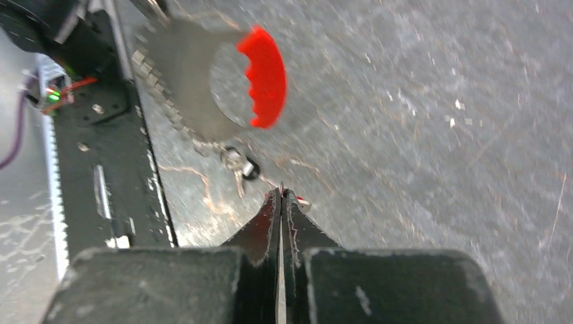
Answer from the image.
### Let me know the depth of the spot at pixel [465, 124]. In m, please.
Estimated at 0.322 meters.

### What's the z-distance of the spot at pixel [82, 62] from the camera? In m, please.
0.367 meters.

### The spot at pixel [267, 19] is it farther from camera than the spot at pixel [501, 55]? Write 1 for yes and 0 for no.
1

### What's the distance from my viewpoint to the spot at pixel [512, 15]? In m, please.
0.366 meters.

### Work out how far the spot at pixel [276, 15] is from the camera's viewpoint. In m, please.
Roughly 0.409 meters.

### Tell me how far into the scene the spot at pixel [388, 229] sits, measured from the camera. In m, please.
Depth: 0.293 meters.

